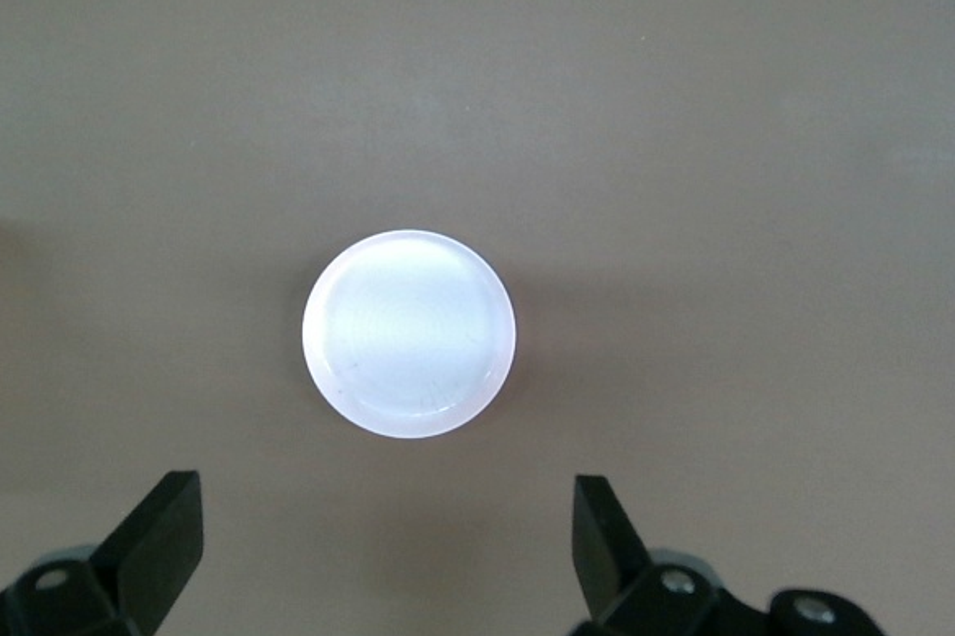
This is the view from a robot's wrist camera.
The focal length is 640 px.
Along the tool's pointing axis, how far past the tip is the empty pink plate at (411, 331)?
40 cm.
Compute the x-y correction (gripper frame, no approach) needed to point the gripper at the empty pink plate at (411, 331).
1 cm left; 5 cm down.
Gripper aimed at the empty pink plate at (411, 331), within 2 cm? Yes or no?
No.
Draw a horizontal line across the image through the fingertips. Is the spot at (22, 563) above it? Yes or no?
No.
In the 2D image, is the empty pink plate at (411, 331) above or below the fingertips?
Above.
